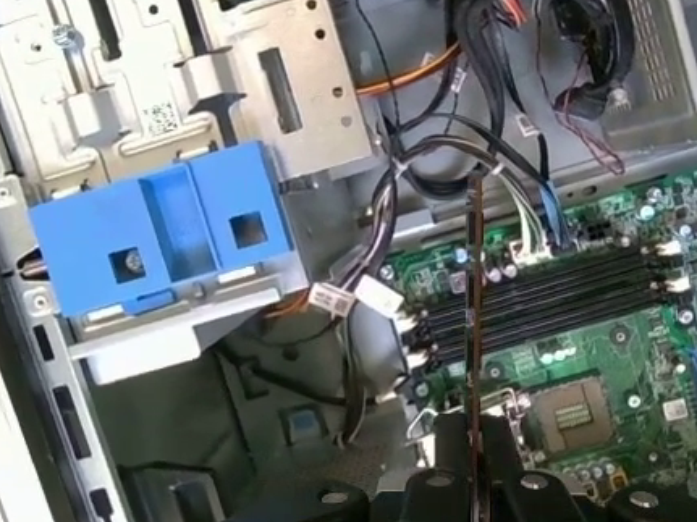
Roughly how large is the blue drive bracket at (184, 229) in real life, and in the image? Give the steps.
Actual size ≈ 8.2 cm
Opposite edges: (49, 270), (278, 202)
Apparent size = √((278 - 49)² + (270 - 202)²) = 239 px
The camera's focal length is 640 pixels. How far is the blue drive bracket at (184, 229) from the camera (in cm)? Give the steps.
Distance from the camera = focal length × actual size / apparent size = 640 × 8.2 / 239 = 22.0 cm
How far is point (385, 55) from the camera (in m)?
0.37
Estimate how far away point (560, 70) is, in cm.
35.7
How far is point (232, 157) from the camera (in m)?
0.21
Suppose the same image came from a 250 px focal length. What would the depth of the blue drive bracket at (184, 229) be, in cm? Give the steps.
Distance from the camera = focal length × actual size / apparent size = 250 × 8.2 / 239 = 8.6 cm
